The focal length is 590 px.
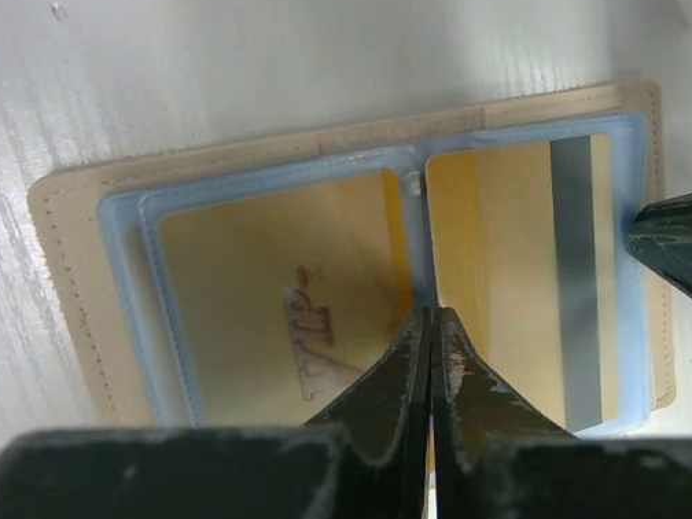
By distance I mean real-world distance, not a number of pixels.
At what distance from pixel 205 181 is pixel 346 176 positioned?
0.103ft

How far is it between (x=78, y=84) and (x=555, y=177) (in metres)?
0.113

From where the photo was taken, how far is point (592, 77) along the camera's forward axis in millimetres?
154

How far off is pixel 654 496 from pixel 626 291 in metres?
0.155

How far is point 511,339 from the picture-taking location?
16.1 centimetres

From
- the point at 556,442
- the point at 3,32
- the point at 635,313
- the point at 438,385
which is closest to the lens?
the point at 556,442

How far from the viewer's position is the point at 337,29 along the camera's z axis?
13.5 cm

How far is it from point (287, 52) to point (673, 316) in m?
0.143

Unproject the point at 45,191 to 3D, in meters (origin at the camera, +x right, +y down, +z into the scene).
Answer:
(-0.060, -0.014, 0.130)

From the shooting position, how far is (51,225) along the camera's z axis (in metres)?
0.131

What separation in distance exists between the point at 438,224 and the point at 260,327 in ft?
0.164

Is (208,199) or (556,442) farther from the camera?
(208,199)

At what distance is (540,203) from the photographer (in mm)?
154

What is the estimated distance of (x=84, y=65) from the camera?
0.126 meters

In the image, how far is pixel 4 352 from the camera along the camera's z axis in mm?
135

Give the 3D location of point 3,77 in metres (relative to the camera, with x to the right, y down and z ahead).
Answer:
(-0.065, -0.035, 0.124)

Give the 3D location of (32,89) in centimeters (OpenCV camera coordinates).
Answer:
(-6.0, -3.3, 12.5)

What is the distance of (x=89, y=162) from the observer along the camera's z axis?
0.131 metres

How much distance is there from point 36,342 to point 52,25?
6.5cm

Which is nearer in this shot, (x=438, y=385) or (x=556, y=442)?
(x=556, y=442)

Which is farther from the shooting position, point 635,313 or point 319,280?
point 635,313

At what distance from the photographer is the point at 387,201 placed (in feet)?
0.475

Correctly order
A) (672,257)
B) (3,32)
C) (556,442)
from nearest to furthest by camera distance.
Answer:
1. (556,442)
2. (3,32)
3. (672,257)
